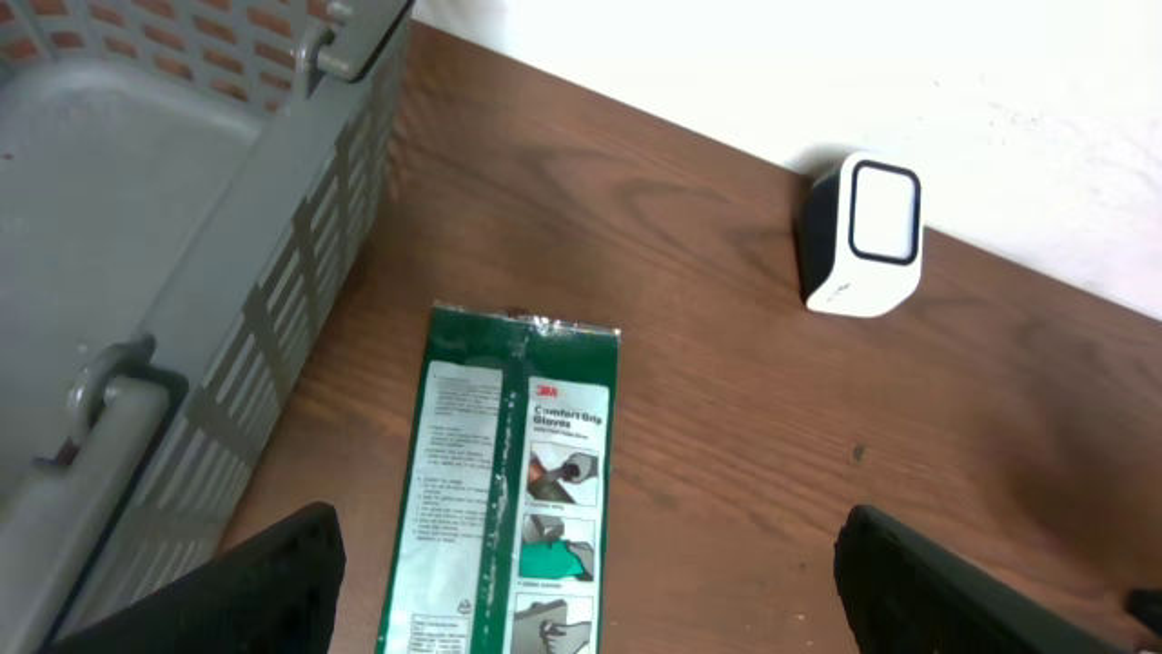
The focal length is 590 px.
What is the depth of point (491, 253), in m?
0.46
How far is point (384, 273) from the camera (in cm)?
43.2
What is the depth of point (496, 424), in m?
0.41
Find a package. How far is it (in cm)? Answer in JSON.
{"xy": [494, 584], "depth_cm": 37.8}
